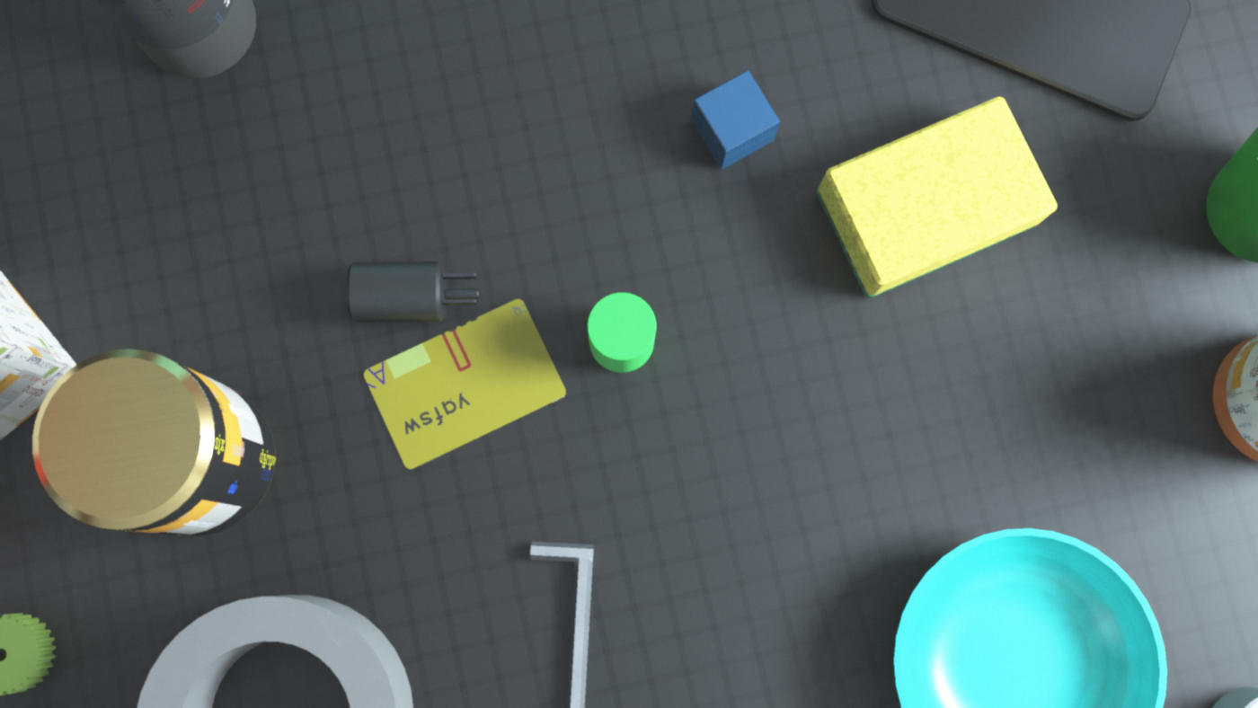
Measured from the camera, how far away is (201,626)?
60.9 centimetres

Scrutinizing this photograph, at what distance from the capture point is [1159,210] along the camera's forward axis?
2.266 ft

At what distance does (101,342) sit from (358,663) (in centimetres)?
21.1

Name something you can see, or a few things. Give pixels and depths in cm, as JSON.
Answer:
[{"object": "hex key", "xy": [578, 610], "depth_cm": 65.1}, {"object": "block", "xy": [734, 119], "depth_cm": 66.5}]

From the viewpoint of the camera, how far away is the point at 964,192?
655mm

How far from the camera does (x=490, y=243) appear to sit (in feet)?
2.251

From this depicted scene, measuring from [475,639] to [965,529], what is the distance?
241 mm

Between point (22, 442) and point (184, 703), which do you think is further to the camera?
point (22, 442)

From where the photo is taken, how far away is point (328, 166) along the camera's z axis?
27.23 inches

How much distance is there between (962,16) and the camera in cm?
69.7

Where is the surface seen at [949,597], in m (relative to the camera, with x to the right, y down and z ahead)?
(0.151, 0.115, 0.651)

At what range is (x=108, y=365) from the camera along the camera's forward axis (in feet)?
1.851

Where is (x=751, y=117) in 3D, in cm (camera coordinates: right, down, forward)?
(5.9, -11.4, 66.5)

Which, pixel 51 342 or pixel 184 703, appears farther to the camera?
pixel 51 342

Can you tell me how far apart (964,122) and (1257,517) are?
0.238 meters

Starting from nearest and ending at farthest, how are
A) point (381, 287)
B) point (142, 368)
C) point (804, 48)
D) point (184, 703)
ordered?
1. point (142, 368)
2. point (184, 703)
3. point (381, 287)
4. point (804, 48)

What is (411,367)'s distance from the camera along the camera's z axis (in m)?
0.675

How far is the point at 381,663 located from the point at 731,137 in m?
0.294
